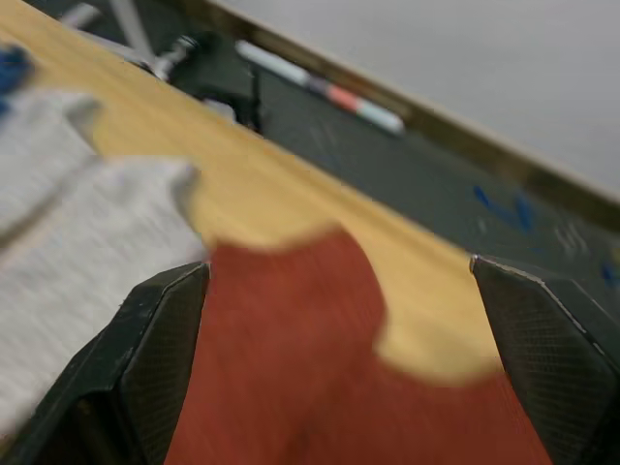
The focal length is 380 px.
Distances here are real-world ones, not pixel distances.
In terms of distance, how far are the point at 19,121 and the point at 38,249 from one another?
0.12m

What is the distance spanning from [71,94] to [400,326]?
11.61 inches

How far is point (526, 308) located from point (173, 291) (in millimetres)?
73

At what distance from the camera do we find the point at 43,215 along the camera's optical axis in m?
0.24

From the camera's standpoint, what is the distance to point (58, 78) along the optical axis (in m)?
0.31

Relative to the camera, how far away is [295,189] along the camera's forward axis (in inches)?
10.22

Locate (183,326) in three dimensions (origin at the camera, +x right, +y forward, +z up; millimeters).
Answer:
(-28, 81, -21)

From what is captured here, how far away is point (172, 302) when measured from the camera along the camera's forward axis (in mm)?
76

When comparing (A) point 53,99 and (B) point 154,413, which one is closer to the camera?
(B) point 154,413

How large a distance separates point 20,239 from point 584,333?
0.28m

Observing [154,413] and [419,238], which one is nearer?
[154,413]

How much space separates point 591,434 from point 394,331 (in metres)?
0.14

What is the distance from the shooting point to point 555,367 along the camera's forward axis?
2.73 inches

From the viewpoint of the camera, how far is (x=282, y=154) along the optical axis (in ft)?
0.91

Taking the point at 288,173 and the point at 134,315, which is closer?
the point at 134,315

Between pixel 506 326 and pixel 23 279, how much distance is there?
0.25 m

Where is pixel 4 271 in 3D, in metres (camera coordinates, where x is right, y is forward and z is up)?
(-0.179, 0.218, -0.023)

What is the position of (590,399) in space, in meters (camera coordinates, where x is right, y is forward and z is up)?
(0.045, 0.061, -0.027)

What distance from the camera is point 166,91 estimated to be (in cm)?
31.2

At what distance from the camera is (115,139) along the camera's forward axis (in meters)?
0.28

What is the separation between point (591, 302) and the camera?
7.0 cm
